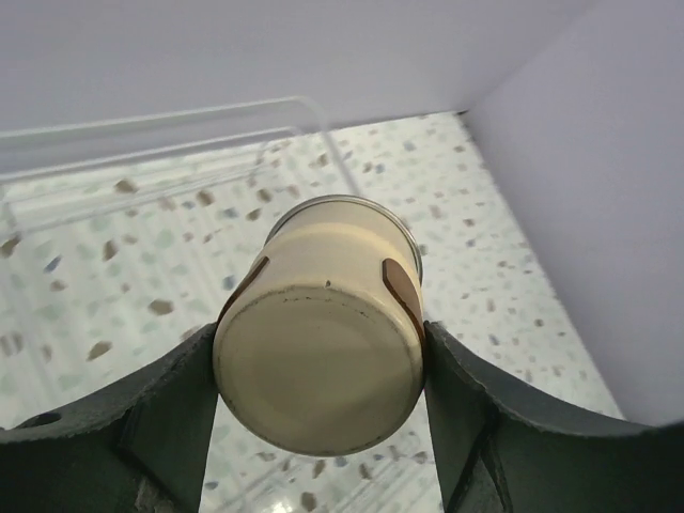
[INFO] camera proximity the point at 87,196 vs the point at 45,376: point at 45,376
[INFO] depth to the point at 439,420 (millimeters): 113
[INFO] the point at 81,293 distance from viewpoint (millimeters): 362
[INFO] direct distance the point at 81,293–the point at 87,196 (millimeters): 96
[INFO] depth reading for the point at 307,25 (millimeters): 379
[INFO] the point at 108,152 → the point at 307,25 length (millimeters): 227
